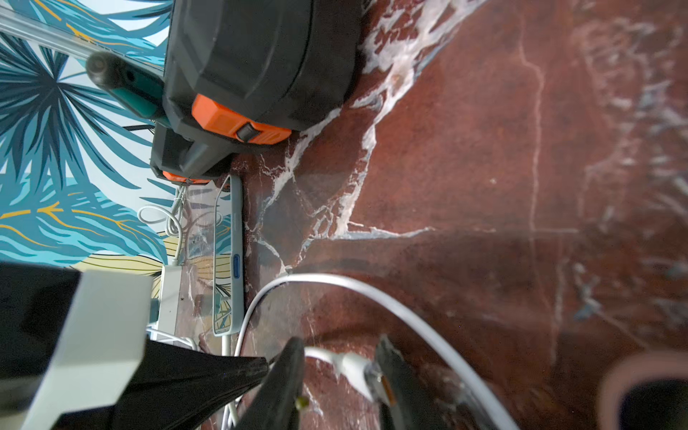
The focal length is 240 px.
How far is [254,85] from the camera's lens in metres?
0.106

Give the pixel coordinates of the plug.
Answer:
[351, 366]

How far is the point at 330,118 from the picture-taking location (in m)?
0.147

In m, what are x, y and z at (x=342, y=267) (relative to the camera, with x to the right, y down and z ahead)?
(0.002, 0.027, 0.124)

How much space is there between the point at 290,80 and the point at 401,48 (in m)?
0.052

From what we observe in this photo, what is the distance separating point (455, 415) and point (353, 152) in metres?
0.107

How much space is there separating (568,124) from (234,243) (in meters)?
0.237

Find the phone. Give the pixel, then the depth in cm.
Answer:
(235, 238), 23.3 cm

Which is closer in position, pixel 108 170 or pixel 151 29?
pixel 151 29

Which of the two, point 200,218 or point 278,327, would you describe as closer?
point 278,327

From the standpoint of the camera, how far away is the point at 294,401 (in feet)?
0.266

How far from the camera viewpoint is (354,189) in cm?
12.4

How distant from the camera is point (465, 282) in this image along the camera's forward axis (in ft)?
0.256

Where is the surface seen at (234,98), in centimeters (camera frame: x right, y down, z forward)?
(-4.9, -5.0, 11.5)

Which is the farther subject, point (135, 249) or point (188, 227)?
point (135, 249)

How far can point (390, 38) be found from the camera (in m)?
0.115

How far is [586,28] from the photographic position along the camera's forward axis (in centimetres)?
6.2

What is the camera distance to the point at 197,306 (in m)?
0.370

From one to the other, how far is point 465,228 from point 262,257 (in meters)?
0.165
